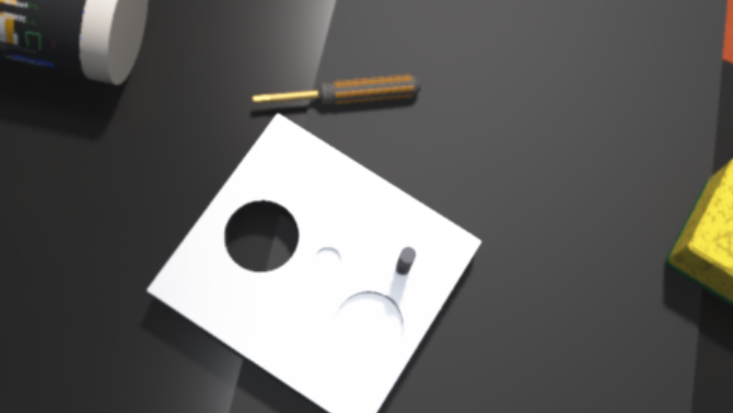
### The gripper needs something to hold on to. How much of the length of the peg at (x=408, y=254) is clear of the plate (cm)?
2.9

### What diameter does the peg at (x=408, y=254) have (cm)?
0.9

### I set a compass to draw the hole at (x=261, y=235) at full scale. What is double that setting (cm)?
4.1

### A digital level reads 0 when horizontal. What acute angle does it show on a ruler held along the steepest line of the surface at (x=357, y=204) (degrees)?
0

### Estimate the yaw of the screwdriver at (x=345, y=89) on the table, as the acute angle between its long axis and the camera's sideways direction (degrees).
7

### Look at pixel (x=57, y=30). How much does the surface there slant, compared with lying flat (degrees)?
43

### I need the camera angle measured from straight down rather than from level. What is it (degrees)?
17

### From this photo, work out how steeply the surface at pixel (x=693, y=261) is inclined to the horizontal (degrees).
89

